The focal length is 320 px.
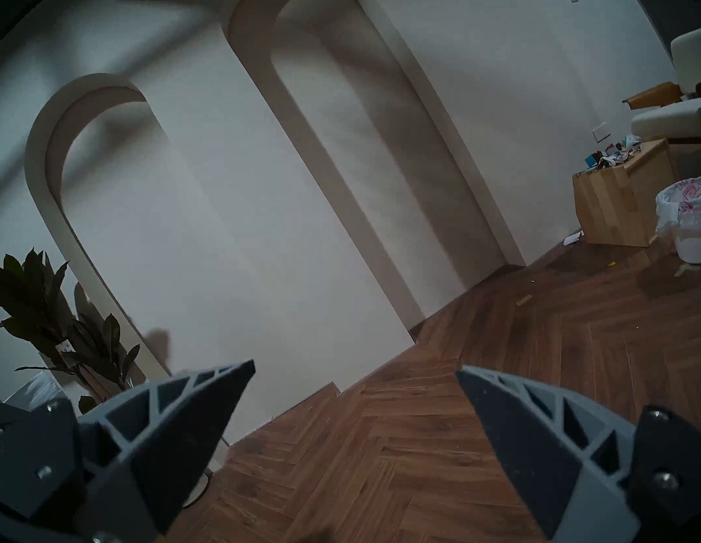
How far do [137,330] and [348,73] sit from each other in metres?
1.882

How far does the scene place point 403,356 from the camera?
166.0cm

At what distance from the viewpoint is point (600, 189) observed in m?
1.301

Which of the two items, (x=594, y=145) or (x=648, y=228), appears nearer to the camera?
(x=648, y=228)

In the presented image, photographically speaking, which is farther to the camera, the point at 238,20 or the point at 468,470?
the point at 238,20

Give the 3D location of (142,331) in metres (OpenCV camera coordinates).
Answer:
(-1.184, 0.334, 1.706)

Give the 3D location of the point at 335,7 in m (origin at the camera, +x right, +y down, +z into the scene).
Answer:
(-0.088, -1.537, 1.675)

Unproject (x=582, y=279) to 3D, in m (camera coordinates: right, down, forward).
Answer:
(1.049, 0.032, 1.326)

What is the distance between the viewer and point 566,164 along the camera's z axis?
1.747 m

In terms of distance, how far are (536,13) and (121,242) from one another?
2801 millimetres

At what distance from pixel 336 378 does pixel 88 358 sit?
1246mm

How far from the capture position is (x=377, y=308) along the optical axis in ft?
5.480

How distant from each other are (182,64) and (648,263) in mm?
2300

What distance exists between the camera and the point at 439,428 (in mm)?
1059

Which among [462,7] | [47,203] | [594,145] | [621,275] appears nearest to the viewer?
[621,275]

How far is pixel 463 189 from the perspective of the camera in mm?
1870

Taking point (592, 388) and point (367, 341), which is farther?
point (367, 341)

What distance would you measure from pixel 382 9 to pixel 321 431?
7.134 feet

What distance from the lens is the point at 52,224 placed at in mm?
1444

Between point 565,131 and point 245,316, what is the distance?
7.116ft

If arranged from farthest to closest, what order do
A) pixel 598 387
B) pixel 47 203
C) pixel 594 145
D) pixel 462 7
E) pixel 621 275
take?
pixel 594 145 → pixel 462 7 → pixel 47 203 → pixel 621 275 → pixel 598 387

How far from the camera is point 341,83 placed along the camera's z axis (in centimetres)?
172.7

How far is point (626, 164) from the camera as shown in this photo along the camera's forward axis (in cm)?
115.8
